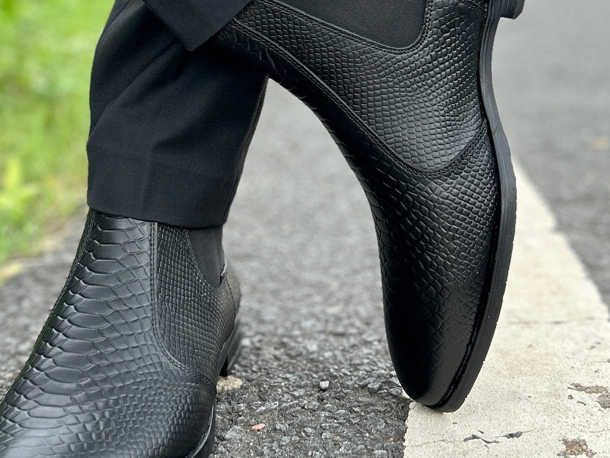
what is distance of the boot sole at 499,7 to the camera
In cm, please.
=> about 85.1 cm
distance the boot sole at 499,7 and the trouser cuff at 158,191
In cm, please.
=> about 22.0 cm
